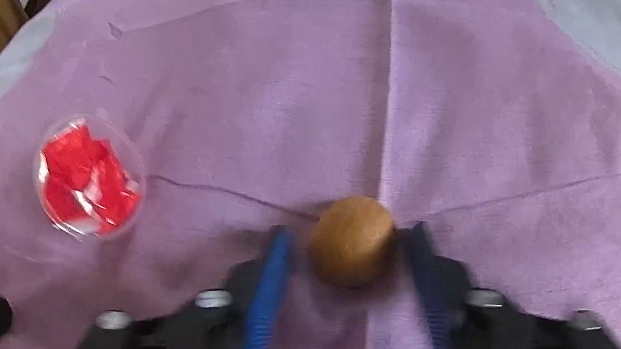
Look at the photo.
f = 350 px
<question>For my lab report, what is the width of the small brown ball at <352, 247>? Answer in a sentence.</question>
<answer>A grasp on the small brown ball at <352, 247> requires a jaw opening of about 2.8 centimeters.</answer>
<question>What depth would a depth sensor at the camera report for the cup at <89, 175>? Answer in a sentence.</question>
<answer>The cup at <89, 175> has a depth from the camera of 11.5 centimeters.</answer>
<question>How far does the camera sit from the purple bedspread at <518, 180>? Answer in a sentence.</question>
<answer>The range from the camera to the purple bedspread at <518, 180> is 12.6 centimeters.</answer>
